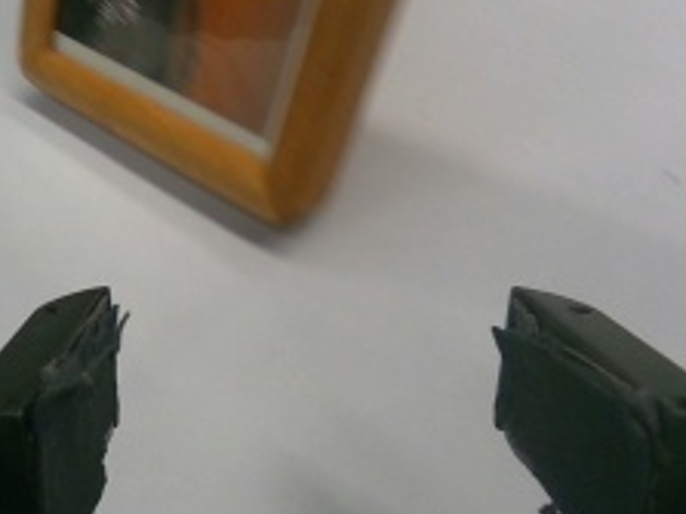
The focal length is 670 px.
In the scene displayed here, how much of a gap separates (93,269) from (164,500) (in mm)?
72

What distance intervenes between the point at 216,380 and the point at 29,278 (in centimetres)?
6.4

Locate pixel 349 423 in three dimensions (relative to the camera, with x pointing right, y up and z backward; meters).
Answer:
(0.001, -0.038, -0.153)

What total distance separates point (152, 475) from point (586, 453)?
9.5cm

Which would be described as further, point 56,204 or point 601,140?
point 601,140

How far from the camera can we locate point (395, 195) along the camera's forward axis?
0.20 m

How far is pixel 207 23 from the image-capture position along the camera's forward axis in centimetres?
18.7

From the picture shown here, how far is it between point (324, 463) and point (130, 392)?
0.05m

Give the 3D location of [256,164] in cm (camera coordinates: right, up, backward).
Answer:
(-2.4, 2.5, -18.2)

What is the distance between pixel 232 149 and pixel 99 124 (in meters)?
0.06

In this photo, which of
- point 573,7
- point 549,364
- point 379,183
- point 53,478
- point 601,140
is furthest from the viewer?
point 573,7

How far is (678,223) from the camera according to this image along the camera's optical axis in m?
0.21

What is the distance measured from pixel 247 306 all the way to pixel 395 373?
0.136 ft

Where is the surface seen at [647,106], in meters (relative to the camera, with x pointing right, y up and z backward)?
(0.100, 0.050, -0.243)

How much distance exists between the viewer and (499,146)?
8.80 inches

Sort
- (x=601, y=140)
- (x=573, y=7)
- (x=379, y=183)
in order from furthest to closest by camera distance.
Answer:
(x=573, y=7)
(x=601, y=140)
(x=379, y=183)

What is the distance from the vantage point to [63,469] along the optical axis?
0.229ft

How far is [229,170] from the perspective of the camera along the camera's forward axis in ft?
0.61

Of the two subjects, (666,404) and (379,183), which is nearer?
(666,404)

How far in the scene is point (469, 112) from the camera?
9.24 inches

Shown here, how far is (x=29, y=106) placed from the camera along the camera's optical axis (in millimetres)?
227

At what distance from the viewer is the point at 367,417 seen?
0.509 ft

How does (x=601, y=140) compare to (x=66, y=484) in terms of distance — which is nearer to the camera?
(x=66, y=484)
